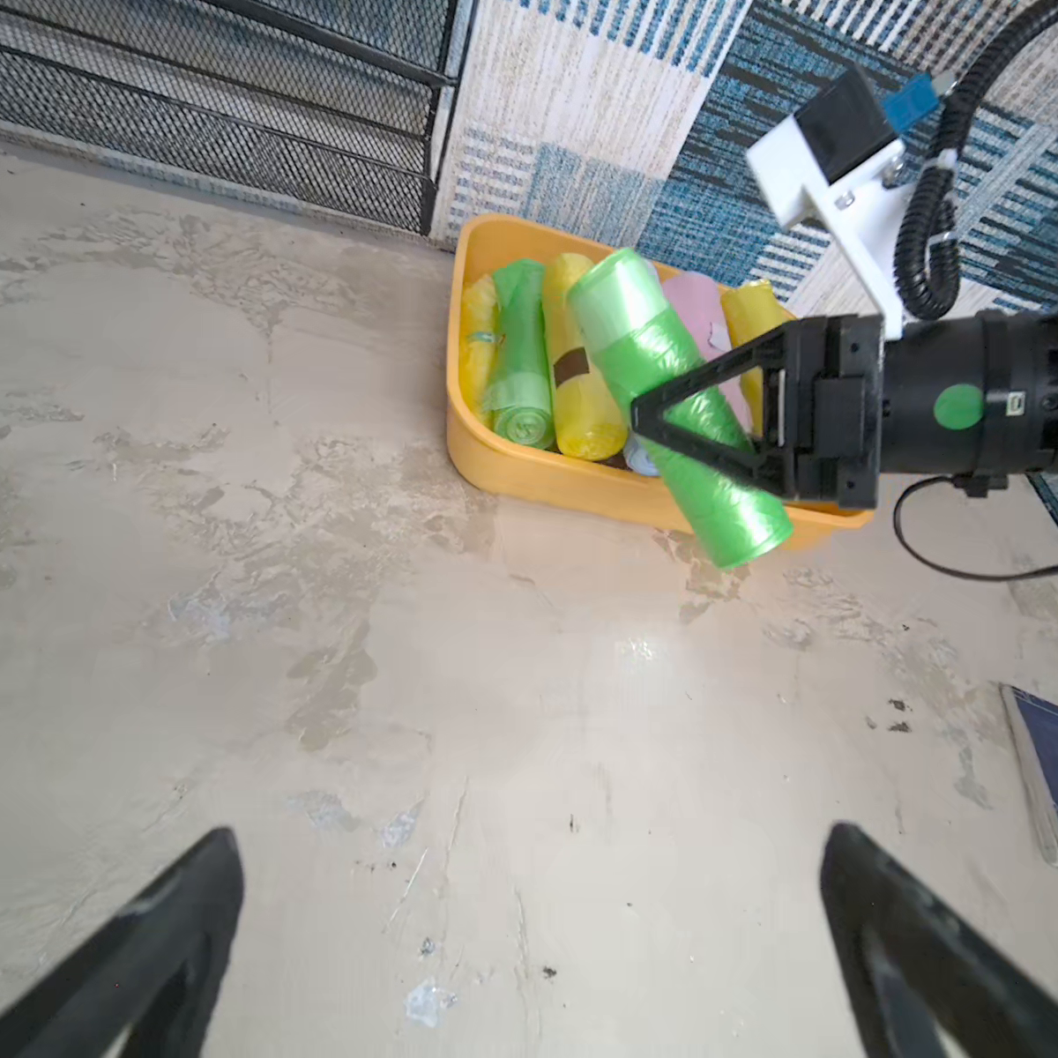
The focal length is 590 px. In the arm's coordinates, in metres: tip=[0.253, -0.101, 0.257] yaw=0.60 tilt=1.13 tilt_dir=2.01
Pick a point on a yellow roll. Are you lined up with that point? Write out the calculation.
Yellow roll: at (584, 406)
Spot straight below the gripper: (365, 931)
Error right in the image ≈ 0.075 m
Error up in the image ≈ 0.243 m
Image right, in the arm's axes = (cos(yaw), sin(yaw)) = (cos(0.60), sin(0.60)) = (0.825, 0.565)
Image up, in the arm's axes = (-sin(yaw), cos(yaw)) = (-0.565, 0.825)
Move = error right × image right + error up × image up = 0.075 × (0.825, 0.565) + 0.243 × (-0.565, 0.825) = (-0.075, 0.243) m
Target = tip + move = (0.253, -0.101) + (-0.075, 0.243) = (0.178, 0.142) m
Distance to move = √((-0.075)² + 0.243²) = 0.254 m
Lined up (within 0.02 m)? 0.254 ≥ 0.02, so no
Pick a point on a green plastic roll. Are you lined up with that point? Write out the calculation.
Green plastic roll: at (519, 383)
Spot straight below the gripper: (365, 931)
Error right in the image ≈ 0.043 m
Error up in the image ≈ 0.275 m
Image right, in the arm's axes = (cos(yaw), sin(yaw)) = (cos(0.60), sin(0.60)) = (0.825, 0.565)
Image up, in the arm's axes = (-sin(yaw), cos(yaw)) = (-0.565, 0.825)
Move = error right × image right + error up × image up = 0.043 × (0.825, 0.565) + 0.275 × (-0.565, 0.825) = (-0.120, 0.251) m
Target = tip + move = (0.253, -0.101) + (-0.120, 0.251) = (0.133, 0.150) m
Distance to move = √((-0.120)² + 0.251²) = 0.278 m
Lined up (within 0.02 m)? 0.278 ≥ 0.02, so no
